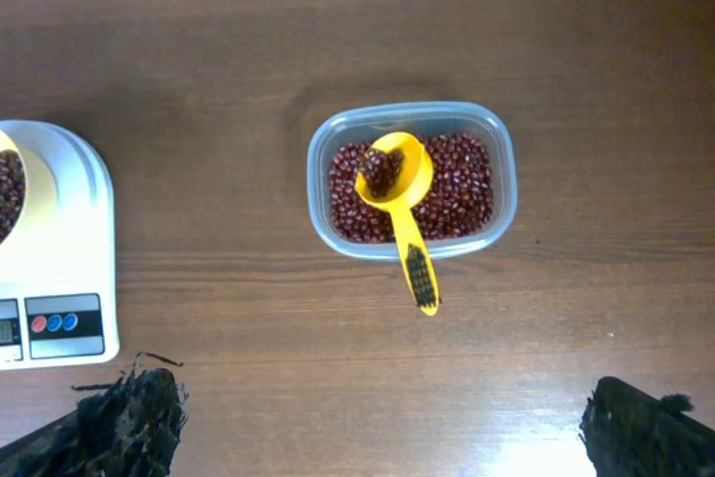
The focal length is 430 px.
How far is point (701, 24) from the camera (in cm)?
42.0
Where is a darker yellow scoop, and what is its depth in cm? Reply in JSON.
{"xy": [404, 199], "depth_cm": 32.9}
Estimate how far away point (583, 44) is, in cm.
41.9
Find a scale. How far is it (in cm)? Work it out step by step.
Location: (35, 284)
Edges: (44, 122), (44, 366)
Size in the image = 366 − 122 = 244 px
True size ≈ 21.8 cm
Depth = focal length × true size / size in the image = 430 × 21.8 / 244 = 38.4 cm
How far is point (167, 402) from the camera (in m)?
0.091
